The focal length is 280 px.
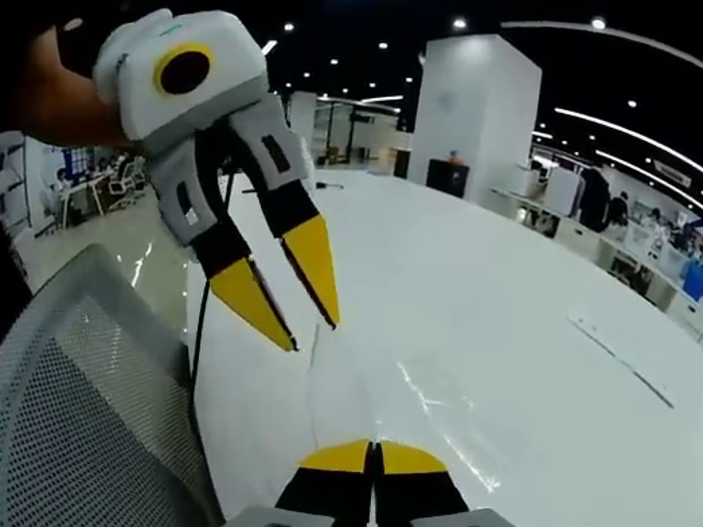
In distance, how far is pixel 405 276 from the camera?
1.617 ft

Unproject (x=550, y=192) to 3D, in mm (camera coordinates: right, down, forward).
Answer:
(1605, -646, 1883)

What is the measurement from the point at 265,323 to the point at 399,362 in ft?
0.70

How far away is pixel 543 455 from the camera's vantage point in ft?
0.59

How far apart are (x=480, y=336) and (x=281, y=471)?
11.82 inches

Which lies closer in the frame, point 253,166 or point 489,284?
point 253,166

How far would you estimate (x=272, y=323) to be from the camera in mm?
124

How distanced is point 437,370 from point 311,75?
644.2cm

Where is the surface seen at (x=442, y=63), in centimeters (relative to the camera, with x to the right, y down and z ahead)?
(87.0, -210.3, 229.8)

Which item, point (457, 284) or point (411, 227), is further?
point (411, 227)

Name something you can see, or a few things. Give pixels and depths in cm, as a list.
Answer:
- table (546, 402): 24.1 cm
- bag (405, 409): 23.9 cm

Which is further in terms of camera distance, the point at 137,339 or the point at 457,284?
the point at 457,284

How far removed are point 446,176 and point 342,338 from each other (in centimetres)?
246.5

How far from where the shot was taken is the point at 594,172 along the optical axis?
1.70 m

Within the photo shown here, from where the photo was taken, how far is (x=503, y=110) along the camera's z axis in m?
2.17

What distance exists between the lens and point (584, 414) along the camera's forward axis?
0.717ft

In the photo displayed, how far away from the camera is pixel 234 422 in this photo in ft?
0.68

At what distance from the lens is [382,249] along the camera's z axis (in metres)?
0.59
